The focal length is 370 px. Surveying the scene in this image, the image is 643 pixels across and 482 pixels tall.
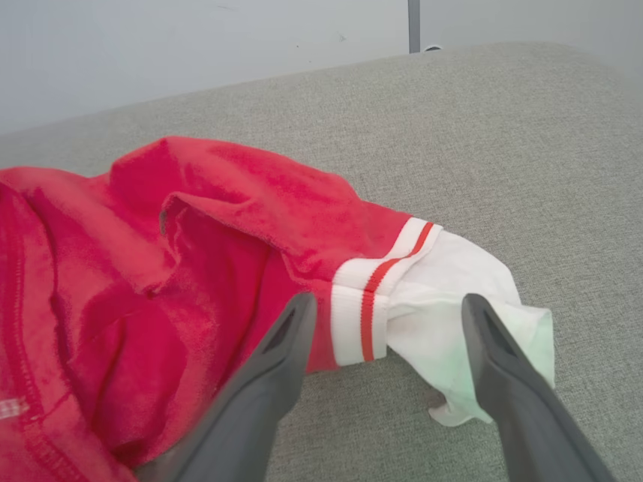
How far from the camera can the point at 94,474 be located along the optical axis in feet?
0.445

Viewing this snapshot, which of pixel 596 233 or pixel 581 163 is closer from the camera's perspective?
pixel 596 233

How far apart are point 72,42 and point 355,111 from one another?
0.426 meters

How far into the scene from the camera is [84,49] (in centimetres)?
51.8

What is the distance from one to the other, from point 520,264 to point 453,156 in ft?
0.311

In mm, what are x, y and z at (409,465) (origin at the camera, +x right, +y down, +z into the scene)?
(35, 91, 146)

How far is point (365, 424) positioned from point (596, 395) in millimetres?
102

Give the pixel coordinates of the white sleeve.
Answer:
(444, 307)

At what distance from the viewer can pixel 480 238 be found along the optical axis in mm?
201

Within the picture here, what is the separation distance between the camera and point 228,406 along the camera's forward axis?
74mm

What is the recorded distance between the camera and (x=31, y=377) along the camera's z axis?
14.1cm

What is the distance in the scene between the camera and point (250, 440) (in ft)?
0.234

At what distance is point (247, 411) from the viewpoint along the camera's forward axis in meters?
0.074

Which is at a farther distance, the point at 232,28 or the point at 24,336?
the point at 232,28

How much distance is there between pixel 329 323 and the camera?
4.66 inches

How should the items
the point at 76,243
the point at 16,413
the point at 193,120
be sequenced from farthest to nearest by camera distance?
the point at 193,120 → the point at 76,243 → the point at 16,413

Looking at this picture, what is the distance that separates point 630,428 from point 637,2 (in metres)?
0.740

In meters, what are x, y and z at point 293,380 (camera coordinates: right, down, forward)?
(-0.006, 0.032, 0.087)
